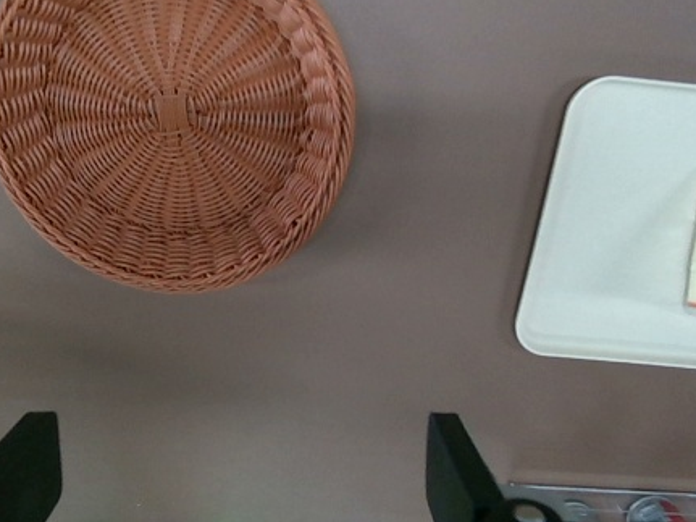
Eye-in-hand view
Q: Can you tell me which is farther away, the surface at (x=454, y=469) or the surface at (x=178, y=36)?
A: The surface at (x=178, y=36)
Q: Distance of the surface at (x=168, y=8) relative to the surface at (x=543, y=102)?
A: 320 mm
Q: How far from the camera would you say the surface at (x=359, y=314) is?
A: 609 mm
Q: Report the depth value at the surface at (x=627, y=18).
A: 516 mm
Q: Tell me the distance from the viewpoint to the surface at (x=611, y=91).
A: 536 mm
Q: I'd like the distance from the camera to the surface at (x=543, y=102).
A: 539 mm
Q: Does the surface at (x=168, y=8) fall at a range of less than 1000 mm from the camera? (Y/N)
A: Y
